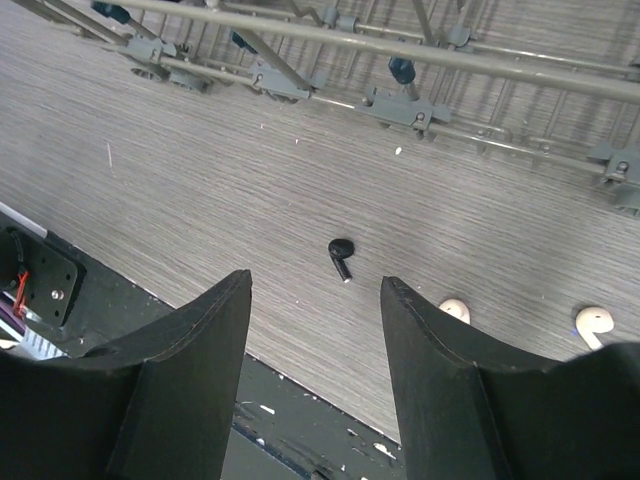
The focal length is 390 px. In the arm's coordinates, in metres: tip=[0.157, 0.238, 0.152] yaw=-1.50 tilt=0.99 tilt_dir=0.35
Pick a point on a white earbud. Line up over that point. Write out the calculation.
White earbud: at (594, 320)
Spot straight below the gripper: (393, 277)
Error right in the image ~ 0.120 m
Error up in the image ~ -0.022 m
Image right, in the arm's axes = (cos(yaw), sin(yaw)) = (cos(-1.50), sin(-1.50)) = (0.071, -0.997)
Image up, in the arm's axes = (-sin(yaw), cos(yaw)) = (0.997, 0.071)
Move = error right * image right + error up * image up = 0.120 * (0.071, -0.997) + (-0.022) * (0.997, 0.071) = (-0.013, -0.121) m
New position = tip + move = (0.157, 0.238) + (-0.013, -0.121) = (0.144, 0.117) m
Length of the move = sqrt((-0.013)**2 + (-0.121)**2) = 0.122 m
Lined up already (within 0.02 m)? 0.122 >= 0.02, so no
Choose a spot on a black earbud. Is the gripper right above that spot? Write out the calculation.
Black earbud: at (341, 247)
Spot straight below the gripper: (393, 277)
Error right in the image ~ -0.035 m
Error up in the image ~ 0.021 m
Image right, in the arm's axes = (cos(yaw), sin(yaw)) = (cos(-1.50), sin(-1.50)) = (0.071, -0.997)
Image up, in the arm's axes = (-sin(yaw), cos(yaw)) = (0.997, 0.071)
Move = error right * image right + error up * image up = -0.035 * (0.071, -0.997) + 0.021 * (0.997, 0.071) = (0.018, 0.036) m
New position = tip + move = (0.157, 0.238) + (0.018, 0.036) = (0.175, 0.274) m
Length of the move = sqrt(0.018**2 + 0.036**2) = 0.040 m
Lined up (within 0.02 m)? 0.040 >= 0.02, so no
